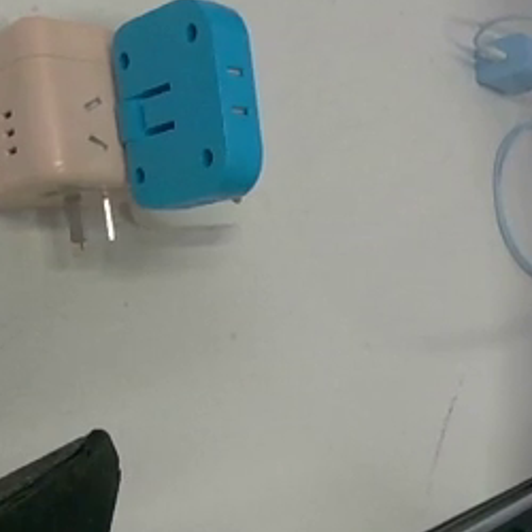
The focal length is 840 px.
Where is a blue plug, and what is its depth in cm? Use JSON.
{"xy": [181, 58], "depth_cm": 27.1}
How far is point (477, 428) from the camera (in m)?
0.56
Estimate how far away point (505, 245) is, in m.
0.60
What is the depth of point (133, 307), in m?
0.36
